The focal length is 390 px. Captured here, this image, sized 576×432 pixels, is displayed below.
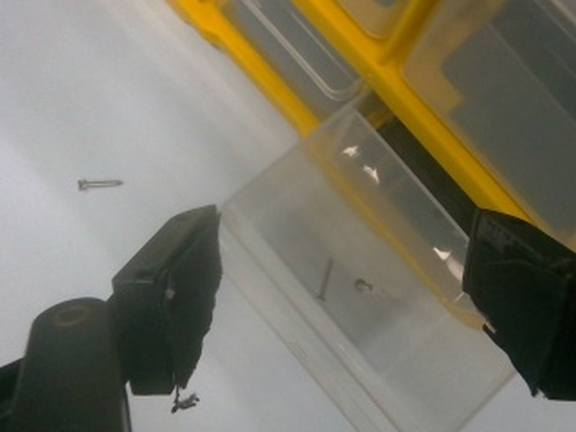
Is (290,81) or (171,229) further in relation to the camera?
(290,81)

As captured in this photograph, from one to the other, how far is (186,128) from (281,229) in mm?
90

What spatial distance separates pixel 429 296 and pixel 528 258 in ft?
0.61

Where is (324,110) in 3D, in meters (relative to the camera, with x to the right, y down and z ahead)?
(0.021, -0.058, 0.215)

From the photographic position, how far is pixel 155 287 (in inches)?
2.65

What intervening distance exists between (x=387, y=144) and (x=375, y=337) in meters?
0.14

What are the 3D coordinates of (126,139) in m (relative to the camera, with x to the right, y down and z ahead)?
(-0.102, -0.049, 0.252)

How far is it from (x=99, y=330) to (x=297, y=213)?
195mm

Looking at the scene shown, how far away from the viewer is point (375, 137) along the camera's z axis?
155 mm

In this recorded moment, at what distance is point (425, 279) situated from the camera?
243mm

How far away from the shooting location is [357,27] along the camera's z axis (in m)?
0.14

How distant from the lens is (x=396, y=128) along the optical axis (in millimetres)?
159

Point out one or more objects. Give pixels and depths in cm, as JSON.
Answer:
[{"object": "small screw", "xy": [324, 278], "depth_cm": 24.9}, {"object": "drawer", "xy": [391, 315], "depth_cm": 24.8}, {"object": "loose screw", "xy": [98, 184], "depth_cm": 24.6}]

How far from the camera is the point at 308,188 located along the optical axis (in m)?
0.26

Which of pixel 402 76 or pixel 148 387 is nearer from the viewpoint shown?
pixel 148 387

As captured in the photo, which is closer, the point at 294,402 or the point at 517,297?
the point at 517,297

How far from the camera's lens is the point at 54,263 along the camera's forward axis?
23.9 cm

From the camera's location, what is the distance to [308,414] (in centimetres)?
23.7
